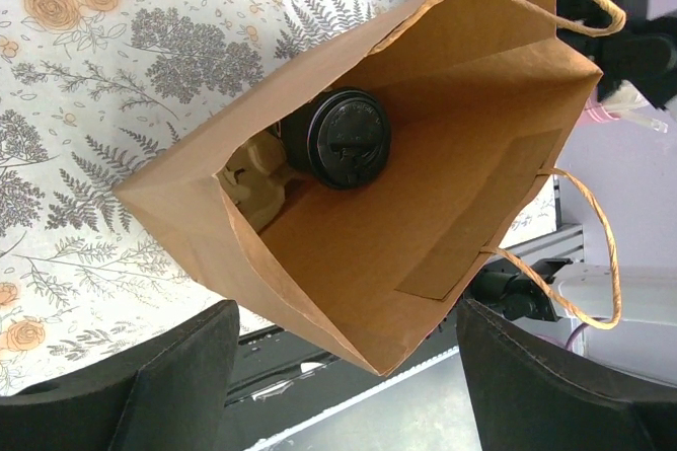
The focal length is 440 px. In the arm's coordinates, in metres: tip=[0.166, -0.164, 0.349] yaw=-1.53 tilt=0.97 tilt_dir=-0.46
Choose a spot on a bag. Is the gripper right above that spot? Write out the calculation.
Bag: pixel (355, 272)
Spot straight below the gripper: (278, 281)
Error right in the picture ≈ 0.090 m
Error up in the picture ≈ -0.009 m, ignoring height (the point only appears above the landing spot because of the viewpoint)
Picture right, in the arm's axes = (cos(yaw), sin(yaw)) = (cos(-1.53), sin(-1.53)) = (0.041, -0.999)
Picture up, in the arm's axes = (-sin(yaw), cos(yaw)) = (0.999, 0.041)
Move = error right × picture right + error up × picture up = 0.090 × (0.041, -0.999) + (-0.009) × (0.999, 0.041) = (-0.005, -0.090) m
Target = tip + move = (0.166, -0.164) + (-0.005, -0.090) = (0.161, -0.254) m
Length of the move = √((-0.005)² + (-0.090)²) = 0.090 m
Lined up (within 0.02 m)? 0.090 ≥ 0.02, so no
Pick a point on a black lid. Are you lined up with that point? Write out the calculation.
Black lid: pixel (349, 129)
Spot straight below the gripper: (278, 281)
Error right in the picture ≈ 0.135 m
Error up in the picture ≈ 0.108 m
Picture right, in the arm's axes = (cos(yaw), sin(yaw)) = (cos(-1.53), sin(-1.53)) = (0.041, -0.999)
Picture up, in the arm's axes = (-sin(yaw), cos(yaw)) = (0.999, 0.041)
Move = error right × picture right + error up × picture up = 0.135 × (0.041, -0.999) + 0.108 × (0.999, 0.041) = (0.113, -0.130) m
Target = tip + move = (0.166, -0.164) + (0.113, -0.130) = (0.279, -0.294) m
Length of the move = √(0.113² + (-0.130)²) = 0.172 m
Lined up (within 0.02 m)? 0.172 ≥ 0.02, so no
